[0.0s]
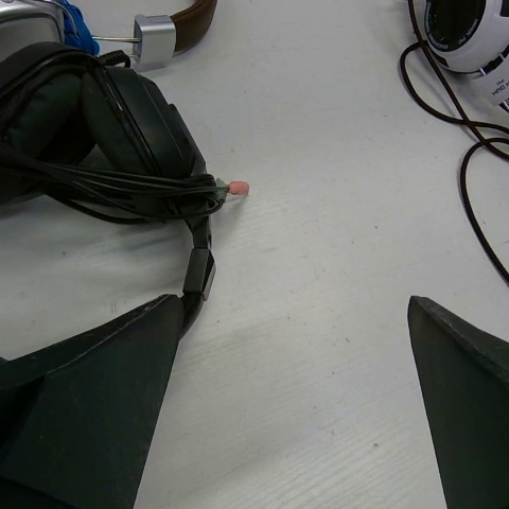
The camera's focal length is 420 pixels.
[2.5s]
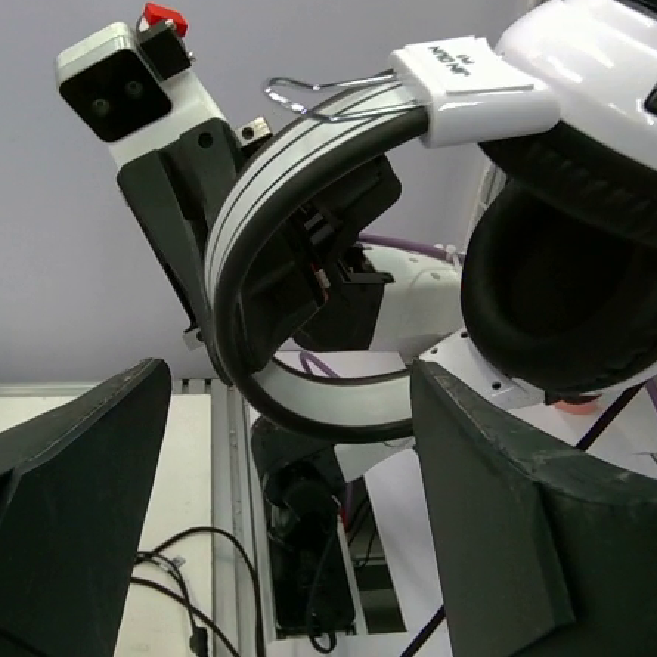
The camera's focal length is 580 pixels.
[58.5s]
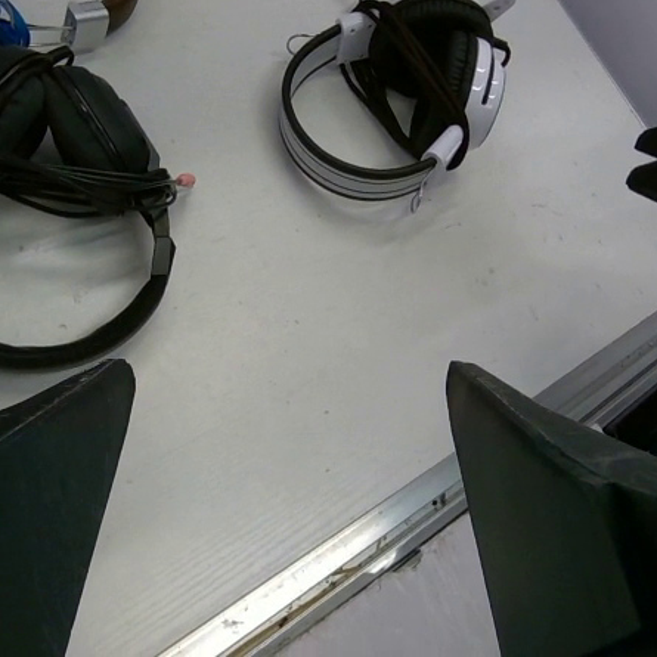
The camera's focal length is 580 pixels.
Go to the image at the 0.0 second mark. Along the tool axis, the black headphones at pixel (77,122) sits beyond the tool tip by 4.1 inches.
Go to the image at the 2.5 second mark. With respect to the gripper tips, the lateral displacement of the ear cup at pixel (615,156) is 3.5 inches right.
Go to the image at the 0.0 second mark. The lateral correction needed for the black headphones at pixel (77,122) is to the left.
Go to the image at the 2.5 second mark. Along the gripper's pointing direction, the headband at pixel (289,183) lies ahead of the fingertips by 2.0 inches.
